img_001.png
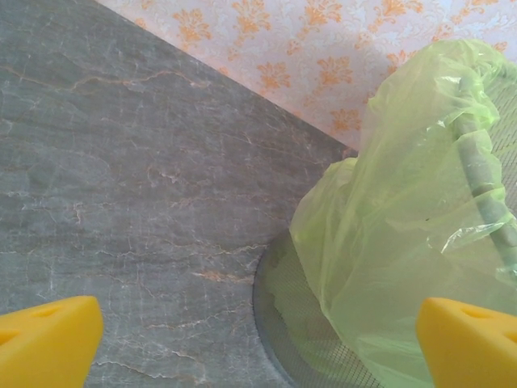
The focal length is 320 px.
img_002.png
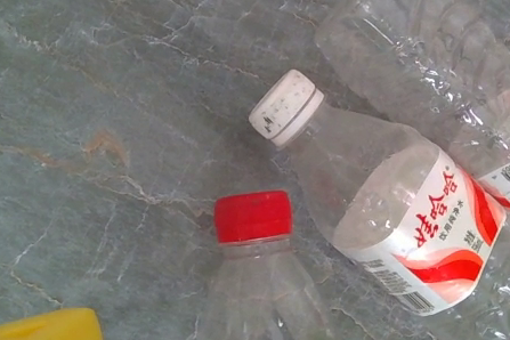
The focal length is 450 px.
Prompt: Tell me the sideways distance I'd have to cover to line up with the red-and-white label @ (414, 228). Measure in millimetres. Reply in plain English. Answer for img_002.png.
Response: 38 mm right, roughly.

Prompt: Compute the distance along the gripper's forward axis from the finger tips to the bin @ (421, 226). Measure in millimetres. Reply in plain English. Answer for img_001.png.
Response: I'd say 56 mm.

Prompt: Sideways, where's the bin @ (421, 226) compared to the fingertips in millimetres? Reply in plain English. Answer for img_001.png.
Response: Something like 75 mm right.

